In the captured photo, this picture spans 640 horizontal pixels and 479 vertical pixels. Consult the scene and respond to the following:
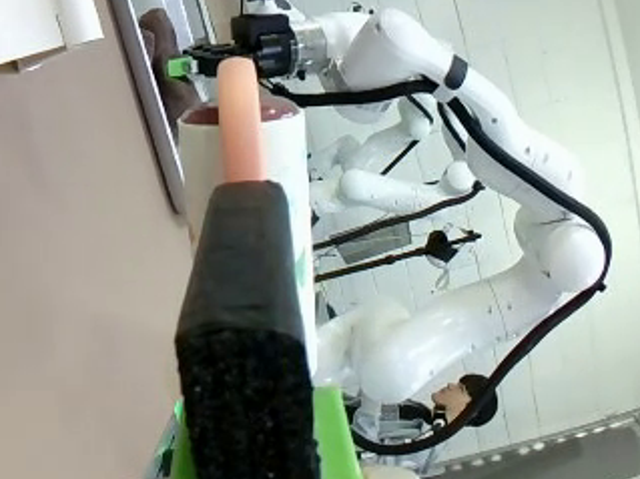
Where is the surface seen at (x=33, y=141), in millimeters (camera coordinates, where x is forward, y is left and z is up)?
(530, 223, 78)

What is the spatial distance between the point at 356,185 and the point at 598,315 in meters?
2.52

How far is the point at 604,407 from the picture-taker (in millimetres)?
4344

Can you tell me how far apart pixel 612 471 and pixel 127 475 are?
13.767ft

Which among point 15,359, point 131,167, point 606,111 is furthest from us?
point 606,111

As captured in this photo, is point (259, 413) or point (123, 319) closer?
point (259, 413)

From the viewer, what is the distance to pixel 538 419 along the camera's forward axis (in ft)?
14.54

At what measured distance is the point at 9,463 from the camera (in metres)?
0.39

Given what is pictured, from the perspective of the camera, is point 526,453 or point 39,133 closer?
point 39,133

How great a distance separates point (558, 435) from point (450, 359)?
3.73 m

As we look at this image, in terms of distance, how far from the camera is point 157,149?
87.2cm

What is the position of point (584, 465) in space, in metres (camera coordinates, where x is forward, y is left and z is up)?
(4.183, -1.672, -1.399)

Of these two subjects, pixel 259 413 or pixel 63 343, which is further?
pixel 63 343

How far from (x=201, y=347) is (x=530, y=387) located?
4599mm

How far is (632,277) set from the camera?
13.557 ft

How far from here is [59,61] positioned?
61.6cm

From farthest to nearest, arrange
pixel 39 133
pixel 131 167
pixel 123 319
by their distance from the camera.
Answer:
pixel 131 167, pixel 123 319, pixel 39 133

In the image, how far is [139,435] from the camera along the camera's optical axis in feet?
2.00

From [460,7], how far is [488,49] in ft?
0.97

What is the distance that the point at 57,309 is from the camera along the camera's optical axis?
51.0 cm

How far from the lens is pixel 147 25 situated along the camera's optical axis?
0.94m

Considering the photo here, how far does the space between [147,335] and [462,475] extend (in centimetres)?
415.2

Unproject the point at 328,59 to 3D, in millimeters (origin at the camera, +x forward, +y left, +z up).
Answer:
(953, -13, 243)
